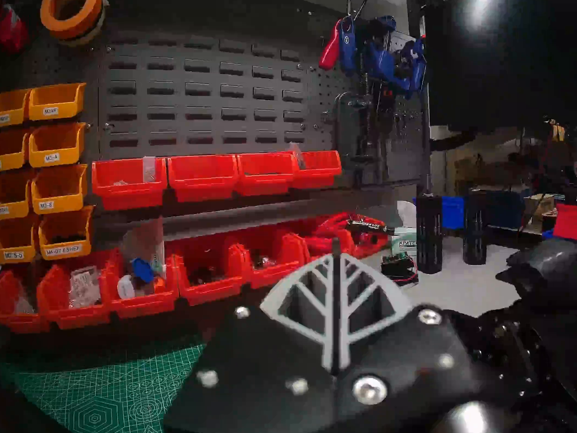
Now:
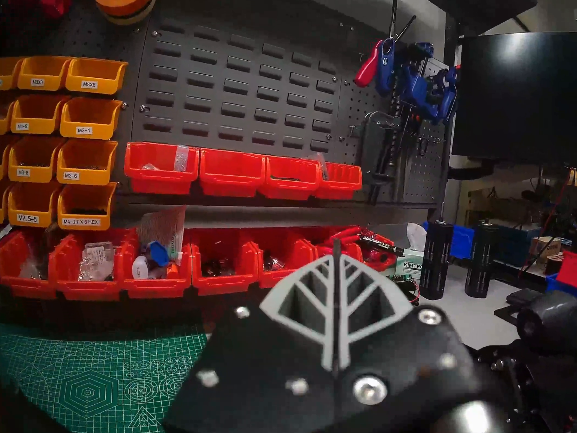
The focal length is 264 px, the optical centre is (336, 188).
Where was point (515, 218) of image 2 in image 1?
[504, 182]
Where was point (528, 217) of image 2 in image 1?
[517, 179]
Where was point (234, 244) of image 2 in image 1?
[220, 249]
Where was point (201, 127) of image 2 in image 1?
[168, 136]
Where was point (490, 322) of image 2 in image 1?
[491, 287]
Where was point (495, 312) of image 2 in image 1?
[497, 276]
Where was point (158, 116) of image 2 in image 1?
[123, 131]
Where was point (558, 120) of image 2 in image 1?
[531, 74]
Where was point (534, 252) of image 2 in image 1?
[528, 212]
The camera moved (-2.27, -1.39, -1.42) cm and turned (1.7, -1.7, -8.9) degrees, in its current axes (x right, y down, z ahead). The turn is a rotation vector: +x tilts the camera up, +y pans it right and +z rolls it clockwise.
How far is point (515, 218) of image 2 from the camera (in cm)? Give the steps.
In image 1: (504, 182)
Lens distortion: too large to triangulate
Estimated depth ≈ 113.8 cm
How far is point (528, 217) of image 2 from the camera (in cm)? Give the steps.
In image 1: (517, 179)
Lens distortion: too large to triangulate
Estimated depth ≈ 110.1 cm
